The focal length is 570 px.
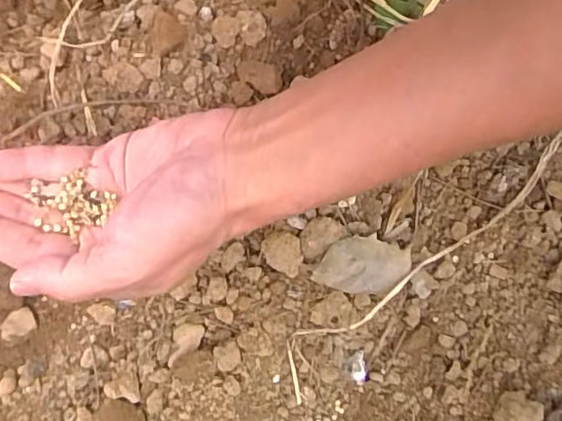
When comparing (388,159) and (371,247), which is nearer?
(388,159)

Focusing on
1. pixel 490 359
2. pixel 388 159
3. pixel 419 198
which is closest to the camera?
pixel 388 159

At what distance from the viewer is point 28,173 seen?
275 mm

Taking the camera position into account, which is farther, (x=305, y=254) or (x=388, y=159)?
(x=305, y=254)

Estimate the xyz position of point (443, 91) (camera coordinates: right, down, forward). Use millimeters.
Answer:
(64, -47, 220)

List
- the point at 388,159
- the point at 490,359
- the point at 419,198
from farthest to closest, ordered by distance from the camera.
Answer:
the point at 419,198
the point at 490,359
the point at 388,159

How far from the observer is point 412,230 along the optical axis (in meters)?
0.367

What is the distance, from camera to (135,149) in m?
0.279

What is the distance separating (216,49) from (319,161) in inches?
7.84

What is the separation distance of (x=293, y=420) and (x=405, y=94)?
0.223 m

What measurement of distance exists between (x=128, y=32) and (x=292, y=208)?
24.0cm

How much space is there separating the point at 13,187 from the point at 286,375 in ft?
0.611

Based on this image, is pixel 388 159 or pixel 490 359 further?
pixel 490 359

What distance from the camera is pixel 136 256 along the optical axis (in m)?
0.235

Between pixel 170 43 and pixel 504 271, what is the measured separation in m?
0.268

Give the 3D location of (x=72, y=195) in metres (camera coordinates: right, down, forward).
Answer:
(-0.100, -0.007, 0.280)

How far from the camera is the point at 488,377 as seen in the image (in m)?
0.332

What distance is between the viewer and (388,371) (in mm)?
360

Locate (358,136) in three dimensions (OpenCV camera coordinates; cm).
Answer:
(3.2, -3.0, 23.0)

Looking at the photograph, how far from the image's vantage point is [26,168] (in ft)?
0.901

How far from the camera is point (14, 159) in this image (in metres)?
0.273

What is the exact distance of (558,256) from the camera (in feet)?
1.146

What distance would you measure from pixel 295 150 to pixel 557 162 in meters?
0.214
